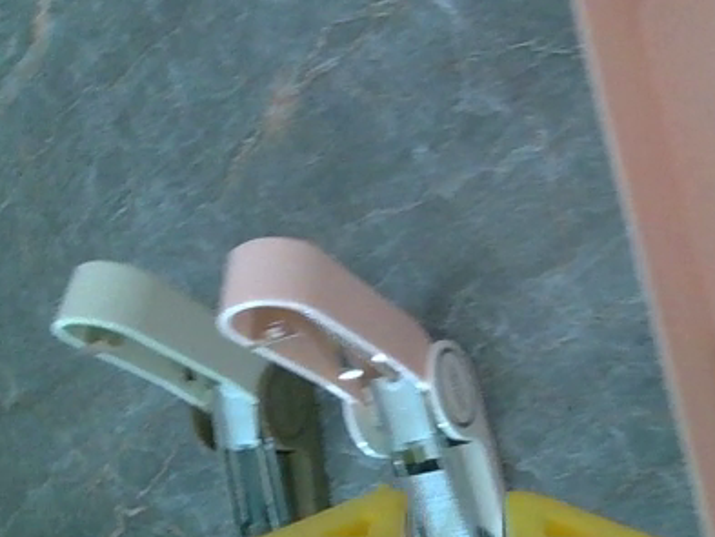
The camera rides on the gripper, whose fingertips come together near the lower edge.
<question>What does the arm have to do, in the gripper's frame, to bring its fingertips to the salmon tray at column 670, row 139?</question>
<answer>right: 5.1 cm, then up: 2.3 cm, then forward: 10.1 cm</answer>
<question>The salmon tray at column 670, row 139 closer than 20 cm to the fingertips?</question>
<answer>yes</answer>
